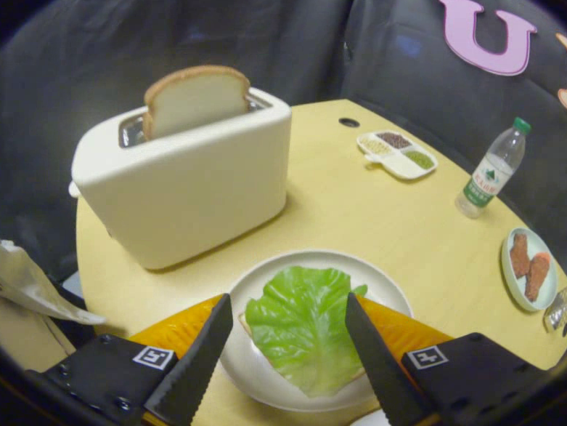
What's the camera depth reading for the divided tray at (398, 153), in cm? About 44.0 centimetres.
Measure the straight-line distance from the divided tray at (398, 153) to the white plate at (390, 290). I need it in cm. My estimate is 34.0 centimetres.
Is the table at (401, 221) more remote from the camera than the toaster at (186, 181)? yes
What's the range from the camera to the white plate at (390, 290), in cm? It's about 23.3 centimetres away.
